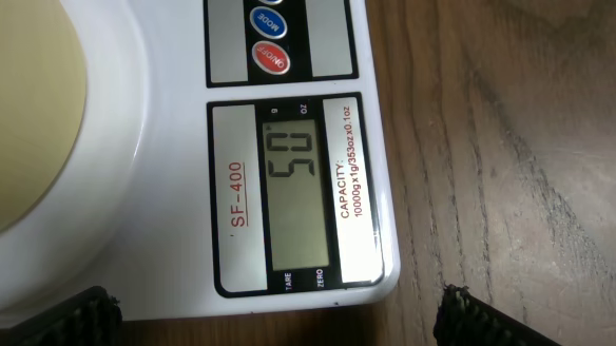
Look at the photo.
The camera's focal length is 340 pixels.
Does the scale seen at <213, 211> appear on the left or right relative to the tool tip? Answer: left
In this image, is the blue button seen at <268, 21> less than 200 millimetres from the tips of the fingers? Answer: yes
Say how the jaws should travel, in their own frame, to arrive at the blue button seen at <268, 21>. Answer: left: 4 millimetres, then up: 73 millimetres, then forward: 74 millimetres
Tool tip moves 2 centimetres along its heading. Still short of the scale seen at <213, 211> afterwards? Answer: yes
